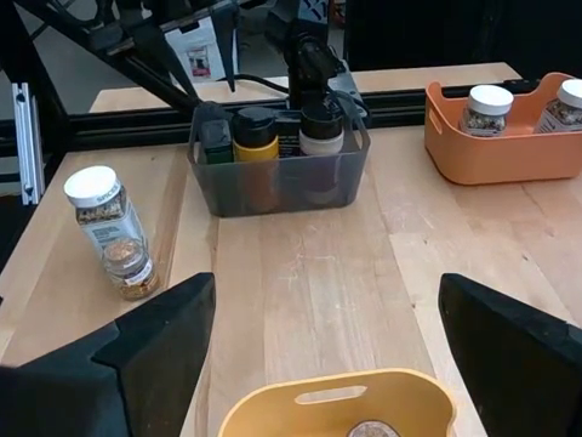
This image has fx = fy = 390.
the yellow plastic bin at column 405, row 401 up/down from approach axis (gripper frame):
Down by 6 inches.
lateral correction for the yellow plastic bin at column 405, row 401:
Right.
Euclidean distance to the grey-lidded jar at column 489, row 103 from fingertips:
16 inches.
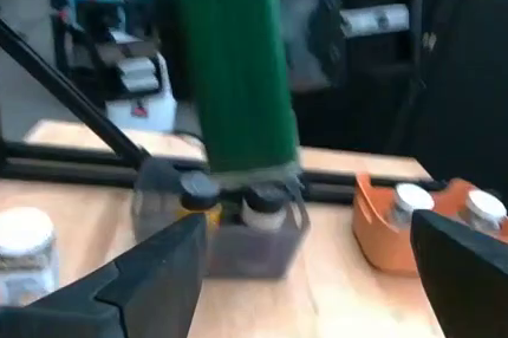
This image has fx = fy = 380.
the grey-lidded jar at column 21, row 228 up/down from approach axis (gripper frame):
Down by 4 inches.
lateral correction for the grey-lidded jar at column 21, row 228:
Left.
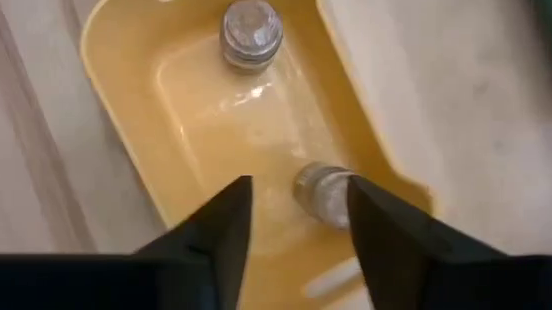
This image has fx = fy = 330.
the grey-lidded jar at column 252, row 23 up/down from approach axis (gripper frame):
Up by 2 inches.
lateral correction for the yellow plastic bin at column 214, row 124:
Left.
